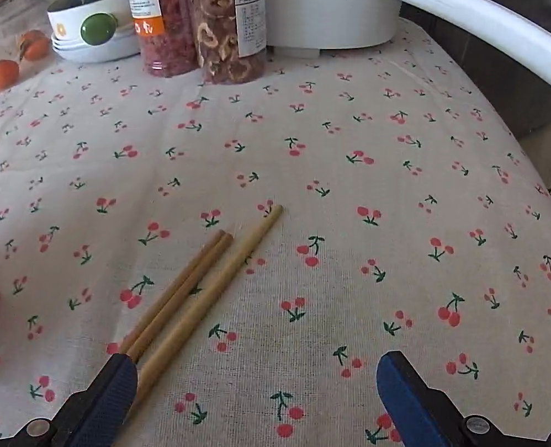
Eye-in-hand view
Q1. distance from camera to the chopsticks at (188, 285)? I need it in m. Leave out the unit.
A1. 0.148

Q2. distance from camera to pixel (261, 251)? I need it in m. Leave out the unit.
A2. 0.163

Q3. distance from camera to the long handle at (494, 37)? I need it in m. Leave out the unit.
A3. 0.181

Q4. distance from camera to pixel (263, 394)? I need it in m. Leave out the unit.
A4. 0.121

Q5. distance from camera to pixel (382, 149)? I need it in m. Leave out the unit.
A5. 0.213

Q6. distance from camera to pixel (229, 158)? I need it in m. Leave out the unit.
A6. 0.203

